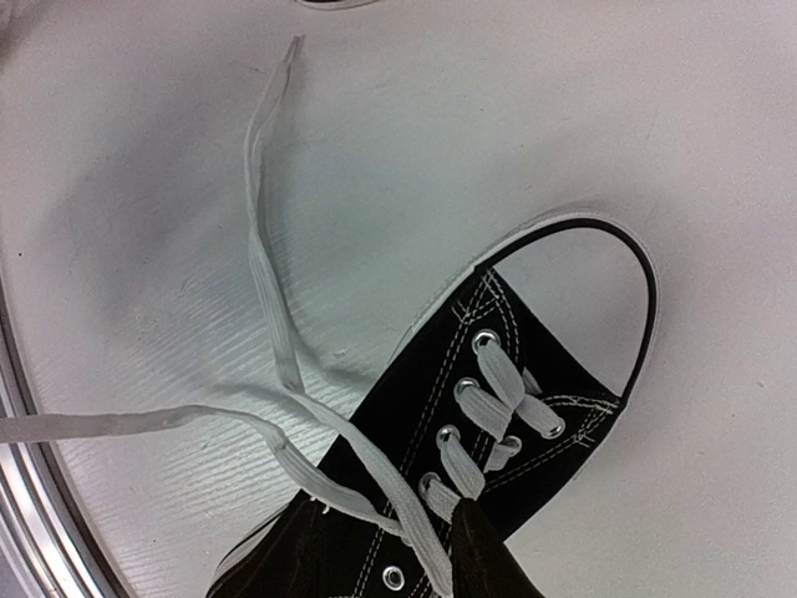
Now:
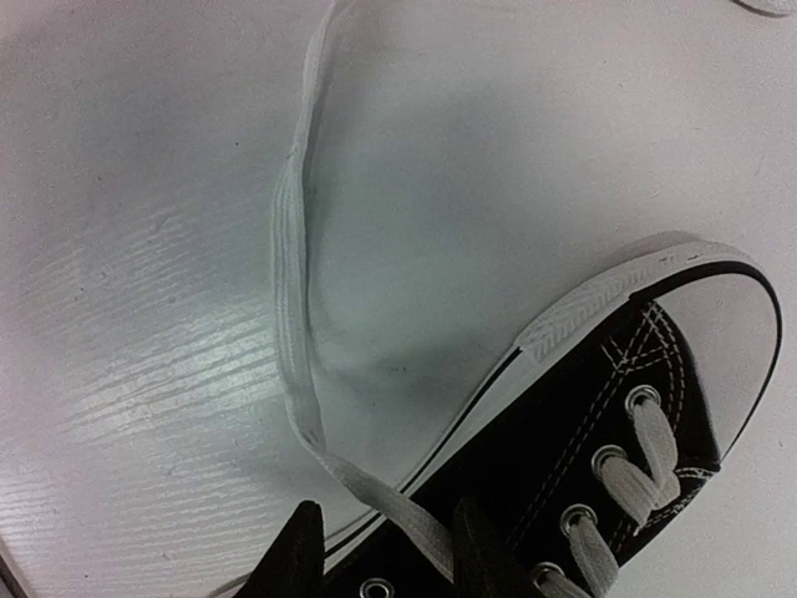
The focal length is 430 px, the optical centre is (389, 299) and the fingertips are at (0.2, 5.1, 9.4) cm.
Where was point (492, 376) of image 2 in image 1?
[400, 348]
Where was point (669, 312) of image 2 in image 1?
[503, 272]
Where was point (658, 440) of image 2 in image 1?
[498, 368]
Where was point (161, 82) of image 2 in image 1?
[169, 198]
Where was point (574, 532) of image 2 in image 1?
[444, 446]
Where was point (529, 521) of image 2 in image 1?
[417, 442]
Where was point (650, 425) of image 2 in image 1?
[489, 358]
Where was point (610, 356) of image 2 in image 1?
[457, 314]
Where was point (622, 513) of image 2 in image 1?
[479, 429]
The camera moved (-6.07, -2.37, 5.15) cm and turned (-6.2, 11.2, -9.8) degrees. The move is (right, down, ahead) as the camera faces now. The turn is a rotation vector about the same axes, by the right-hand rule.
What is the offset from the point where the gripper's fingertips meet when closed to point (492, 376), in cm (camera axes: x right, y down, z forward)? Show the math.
Same point in image 1: (400, 348)
Lens distortion: small
Corrected for the turn = (400, 348) rotated by (6.2, -11.2, 9.8) degrees = (311, 296)
Shift in x = 311 - 492 = -181 px
Pixels from centre = 311 - 389 = -78 px
Depth = (focal length × move right - pixels from centre × move ahead) / shift = (430 × (-6.07) - (-78) × 5.15) / (-181) = (-2610.1 - (-401.7)) / (-181) = -2208.4 / (-181) = 12.2 cm
Right of the camera = (x - centre x) × depth / focal length = (492 - 389) × 12.2 / 430 = 2.9 cm
Down from the camera = (y - centre y) × depth / focal length = (376 - 299) × 12.2 / 430 = 2.2 cm
From the fingertips = (right, down, depth) - fingertips = (2.9, 2.2, 12.2) - (0.2, 5.1, 9.4) = (2.7, -2.9, 2.8) cm
Is that point where the fingertips would close? no
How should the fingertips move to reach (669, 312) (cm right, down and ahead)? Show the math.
Same point in image 1: (503, 272)
Lens distortion: too large to triangulate
Estimated depth ≈ 9.7 cm
Right of the camera ≈ 7.4 cm
Down from the camera ≈ 0.3 cm
From the fingertips = (right, down, depth) - fingertips = (7.4, 0.3, 9.7) - (0.2, 5.1, 9.4) = (7.2, -4.8, 0.3) cm
Is that point where the fingertips would close? no
